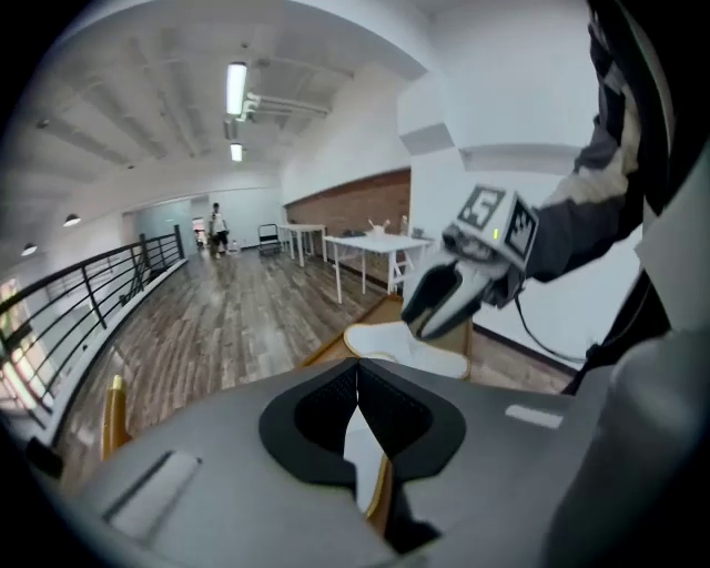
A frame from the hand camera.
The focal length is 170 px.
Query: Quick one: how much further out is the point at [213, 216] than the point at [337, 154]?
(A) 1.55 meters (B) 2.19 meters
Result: (A)
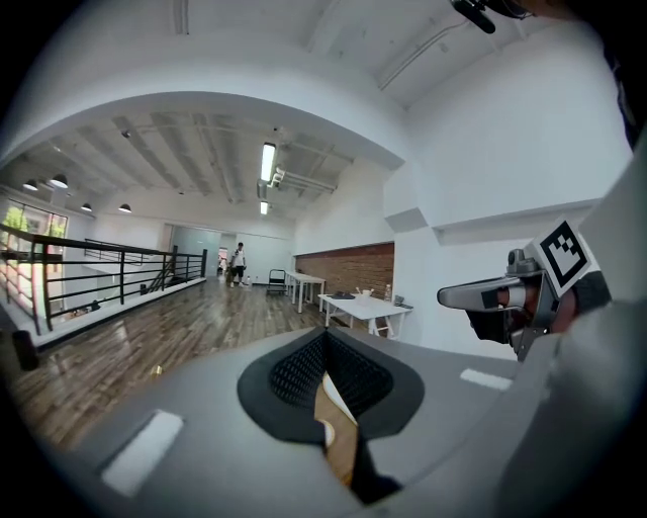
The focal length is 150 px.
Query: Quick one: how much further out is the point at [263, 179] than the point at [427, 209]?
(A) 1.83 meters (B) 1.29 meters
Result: (A)
